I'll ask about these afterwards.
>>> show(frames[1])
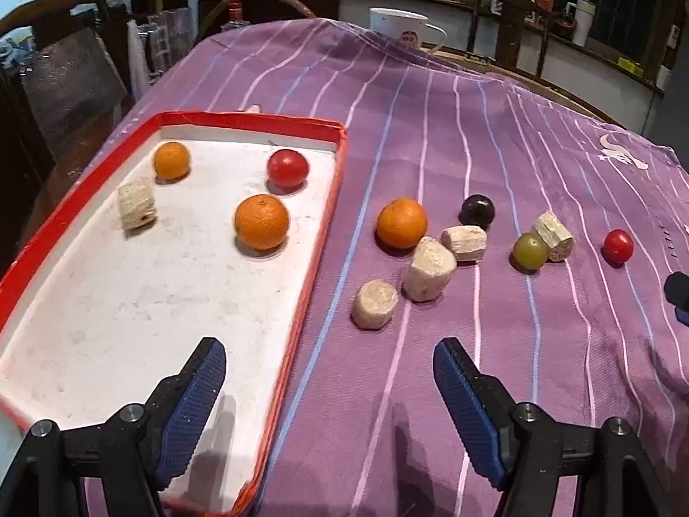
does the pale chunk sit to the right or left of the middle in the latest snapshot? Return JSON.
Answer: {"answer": "left"}
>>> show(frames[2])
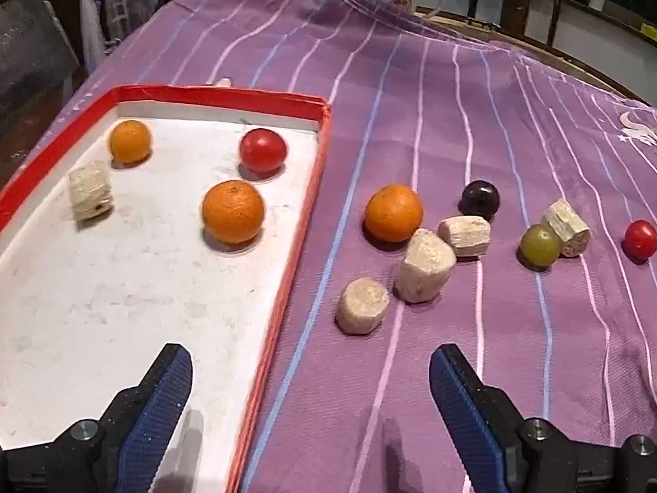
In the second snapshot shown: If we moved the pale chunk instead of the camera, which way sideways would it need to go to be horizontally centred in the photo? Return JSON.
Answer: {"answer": "right"}
